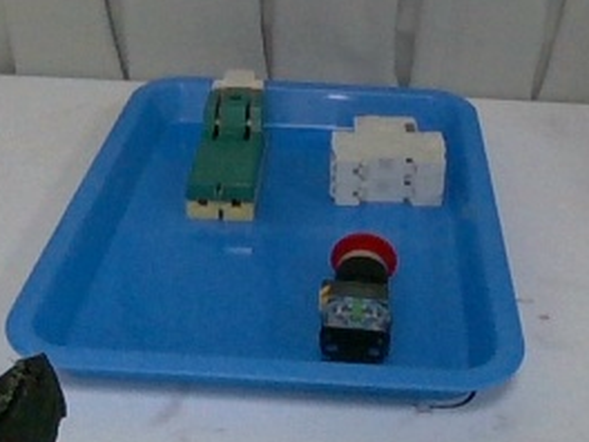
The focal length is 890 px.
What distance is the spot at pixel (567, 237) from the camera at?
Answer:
approx. 58.4 centimetres
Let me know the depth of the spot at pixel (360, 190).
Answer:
approx. 60.0 centimetres
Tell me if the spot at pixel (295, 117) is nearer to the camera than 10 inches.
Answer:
no
